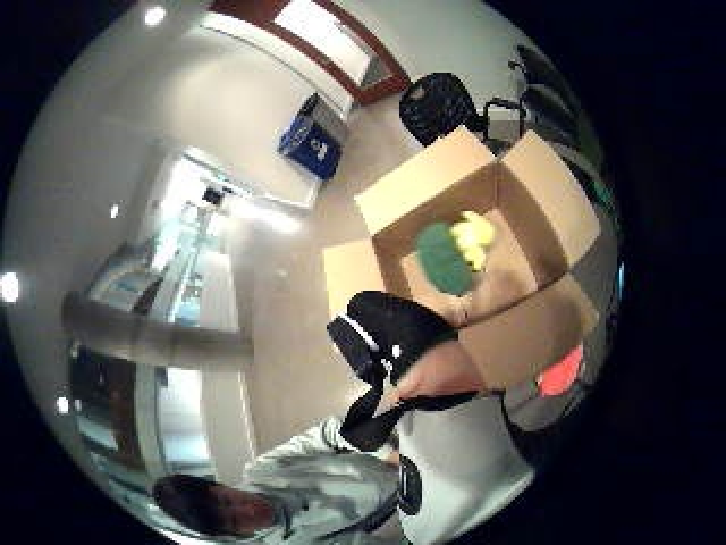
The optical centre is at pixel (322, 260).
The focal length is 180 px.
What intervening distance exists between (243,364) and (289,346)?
113.0 cm

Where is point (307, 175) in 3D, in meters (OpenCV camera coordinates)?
(-0.189, -1.100, 2.142)

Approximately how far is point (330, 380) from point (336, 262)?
1577 mm

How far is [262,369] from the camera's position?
2.18 m

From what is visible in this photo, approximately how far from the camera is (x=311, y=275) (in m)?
1.94

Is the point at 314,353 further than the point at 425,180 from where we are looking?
Yes

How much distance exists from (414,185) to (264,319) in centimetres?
254.2

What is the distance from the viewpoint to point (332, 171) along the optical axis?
6.898ft

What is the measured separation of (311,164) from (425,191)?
195.7 cm

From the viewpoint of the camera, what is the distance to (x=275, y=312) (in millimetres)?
2245

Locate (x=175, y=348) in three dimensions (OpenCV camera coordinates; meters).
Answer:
(-1.958, 1.183, 1.744)

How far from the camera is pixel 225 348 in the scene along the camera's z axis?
2.22 m

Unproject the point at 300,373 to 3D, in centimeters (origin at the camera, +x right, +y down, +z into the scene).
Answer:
(-23.2, 122.8, 169.2)

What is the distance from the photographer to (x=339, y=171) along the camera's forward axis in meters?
2.10

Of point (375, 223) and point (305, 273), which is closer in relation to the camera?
point (375, 223)

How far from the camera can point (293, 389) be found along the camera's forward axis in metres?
1.70

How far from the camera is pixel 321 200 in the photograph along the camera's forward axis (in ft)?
7.14

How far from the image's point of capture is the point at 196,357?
6.252ft

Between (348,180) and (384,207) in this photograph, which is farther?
(348,180)

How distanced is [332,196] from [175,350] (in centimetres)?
289.5

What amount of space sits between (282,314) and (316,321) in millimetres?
603
